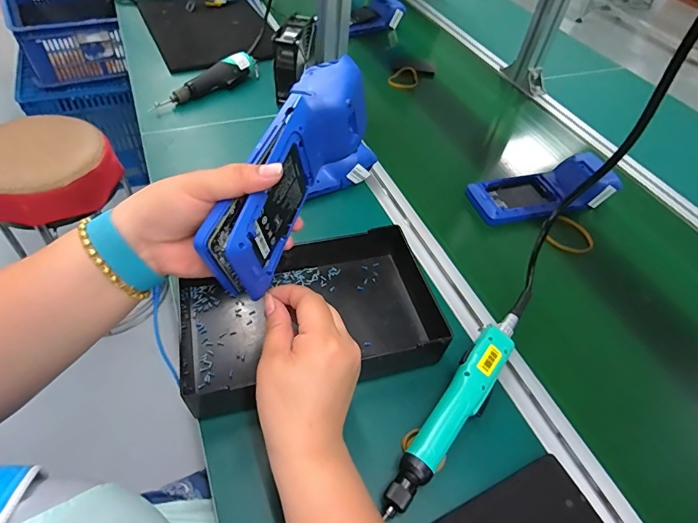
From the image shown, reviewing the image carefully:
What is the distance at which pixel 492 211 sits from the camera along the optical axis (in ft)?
2.007

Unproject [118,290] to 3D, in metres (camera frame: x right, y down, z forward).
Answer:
(-0.169, 0.021, 0.314)

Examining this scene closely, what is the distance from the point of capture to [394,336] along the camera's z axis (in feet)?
1.548

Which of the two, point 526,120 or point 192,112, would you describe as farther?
point 526,120

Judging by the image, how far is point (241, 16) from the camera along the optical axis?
1.015 metres

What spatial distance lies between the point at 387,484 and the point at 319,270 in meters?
0.245

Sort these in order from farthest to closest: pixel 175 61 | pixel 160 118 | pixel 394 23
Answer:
pixel 394 23 → pixel 175 61 → pixel 160 118

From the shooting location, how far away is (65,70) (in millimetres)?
1384

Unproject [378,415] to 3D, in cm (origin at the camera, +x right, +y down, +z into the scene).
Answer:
(2.8, 15.0, 41.4)

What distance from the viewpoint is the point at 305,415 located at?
0.290m

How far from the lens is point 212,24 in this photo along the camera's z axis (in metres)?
0.975

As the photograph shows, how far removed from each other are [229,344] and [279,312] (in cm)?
14.0

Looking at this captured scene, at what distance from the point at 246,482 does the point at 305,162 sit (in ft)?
0.939

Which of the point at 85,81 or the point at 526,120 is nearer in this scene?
the point at 526,120

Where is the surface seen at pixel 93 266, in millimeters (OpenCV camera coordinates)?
(-182, 3, 303)

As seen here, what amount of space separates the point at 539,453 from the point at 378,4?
1044mm

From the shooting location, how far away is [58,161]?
988 millimetres

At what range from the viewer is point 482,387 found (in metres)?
0.409

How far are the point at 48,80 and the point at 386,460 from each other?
1.624 metres

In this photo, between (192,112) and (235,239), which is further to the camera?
(192,112)

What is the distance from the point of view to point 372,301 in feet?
1.644

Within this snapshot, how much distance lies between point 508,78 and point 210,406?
88.6 centimetres

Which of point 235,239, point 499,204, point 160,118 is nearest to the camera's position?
point 235,239
